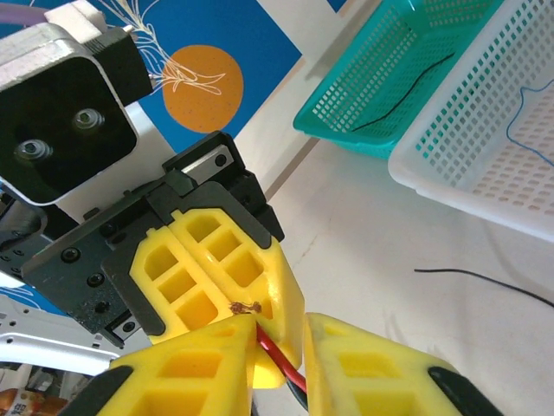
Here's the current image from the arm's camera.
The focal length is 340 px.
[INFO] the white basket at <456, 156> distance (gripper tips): 39.6cm
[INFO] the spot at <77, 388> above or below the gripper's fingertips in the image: below
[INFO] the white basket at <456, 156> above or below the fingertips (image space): above
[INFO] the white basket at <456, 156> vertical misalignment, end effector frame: 5.6cm down
